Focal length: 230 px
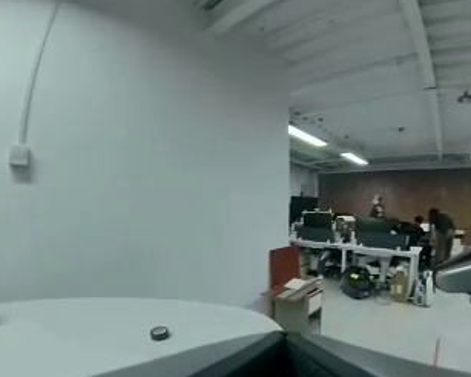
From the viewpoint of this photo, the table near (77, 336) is 53 centimeters away.
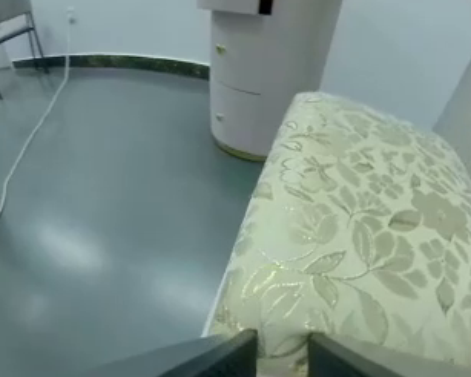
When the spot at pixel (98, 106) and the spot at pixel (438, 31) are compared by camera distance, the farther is the spot at pixel (98, 106).
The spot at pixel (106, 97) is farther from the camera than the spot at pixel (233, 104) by 52 centimeters.
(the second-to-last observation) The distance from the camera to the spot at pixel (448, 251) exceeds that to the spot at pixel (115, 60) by 173 centimeters.
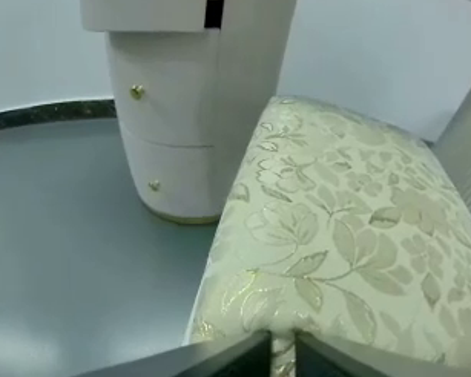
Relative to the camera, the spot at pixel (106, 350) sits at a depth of 41 centimeters.
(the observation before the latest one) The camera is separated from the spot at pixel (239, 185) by 79 centimeters.
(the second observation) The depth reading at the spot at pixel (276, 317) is 10 centimeters.
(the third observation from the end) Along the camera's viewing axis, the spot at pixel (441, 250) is 296 centimeters out.
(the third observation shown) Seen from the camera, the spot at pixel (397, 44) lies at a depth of 90 centimeters.
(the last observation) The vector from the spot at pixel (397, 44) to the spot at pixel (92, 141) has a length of 147 centimeters.
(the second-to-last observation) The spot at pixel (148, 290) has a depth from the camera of 53 centimeters.
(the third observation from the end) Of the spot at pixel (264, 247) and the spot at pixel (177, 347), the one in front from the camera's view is the spot at pixel (177, 347).
